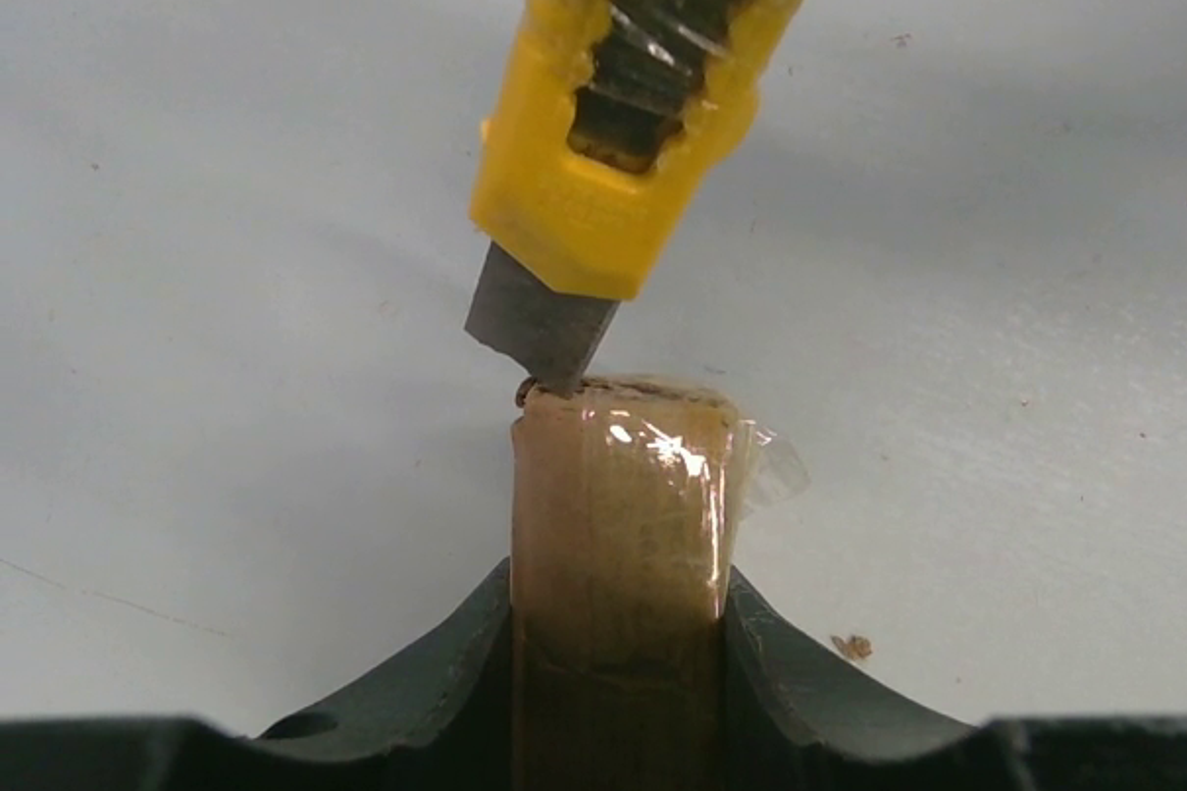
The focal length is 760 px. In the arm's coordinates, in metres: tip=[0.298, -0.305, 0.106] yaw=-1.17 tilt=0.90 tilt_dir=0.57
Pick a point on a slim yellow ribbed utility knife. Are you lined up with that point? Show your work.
Slim yellow ribbed utility knife: at (630, 91)
Spot straight below the gripper: (619, 569)
Gap right in the picture ≈ 0.016 m
Gap up in the picture ≈ 0.062 m
Picture right, in the arm's axes = (cos(yaw), sin(yaw)) = (cos(-1.17), sin(-1.17)) = (0.390, -0.921)
Picture up, in the arm's axes = (-sin(yaw), cos(yaw)) = (0.921, 0.390)
Move = gap right × picture right + gap up × picture up = 0.016 × (0.390, -0.921) + 0.062 × (0.921, 0.390) = (0.063, 0.009) m
New position = tip + move = (0.298, -0.305) + (0.063, 0.009) = (0.361, -0.296) m
Length of the move = √(0.063² + 0.009²) = 0.064 m
Lined up (within 0.02 m)? 0.064 ≥ 0.02, so no
